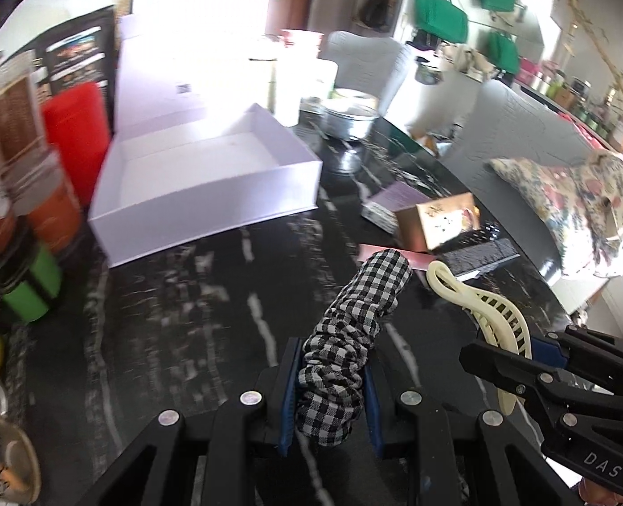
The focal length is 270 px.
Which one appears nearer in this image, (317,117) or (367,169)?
(367,169)

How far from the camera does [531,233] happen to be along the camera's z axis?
40.4cm

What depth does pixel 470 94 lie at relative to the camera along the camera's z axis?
67.49 inches

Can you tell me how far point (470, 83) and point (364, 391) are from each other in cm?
252.9

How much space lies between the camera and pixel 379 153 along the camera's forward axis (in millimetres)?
420

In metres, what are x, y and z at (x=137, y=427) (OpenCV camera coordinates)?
(-0.121, 0.113, 0.128)

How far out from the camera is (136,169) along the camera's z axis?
0.321 m

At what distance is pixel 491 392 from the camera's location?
169 millimetres

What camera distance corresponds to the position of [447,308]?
225mm

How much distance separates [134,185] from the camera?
29.4cm

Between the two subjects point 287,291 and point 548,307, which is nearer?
point 287,291

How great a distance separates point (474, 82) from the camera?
164.0 centimetres

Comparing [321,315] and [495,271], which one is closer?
[321,315]

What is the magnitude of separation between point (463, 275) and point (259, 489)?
0.235 meters

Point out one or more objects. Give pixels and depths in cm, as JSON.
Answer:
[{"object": "purple-topped box", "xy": [391, 201], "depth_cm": 29.7}, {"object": "black-and-white checked fabric scrunchie", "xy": [356, 330], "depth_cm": 10.4}, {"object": "open white cardboard box", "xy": [204, 183], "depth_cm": 21.2}]

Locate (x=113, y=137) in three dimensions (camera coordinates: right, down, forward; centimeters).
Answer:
(-27.5, -16.5, 28.1)

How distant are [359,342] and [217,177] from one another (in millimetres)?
279

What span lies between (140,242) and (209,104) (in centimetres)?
24.9
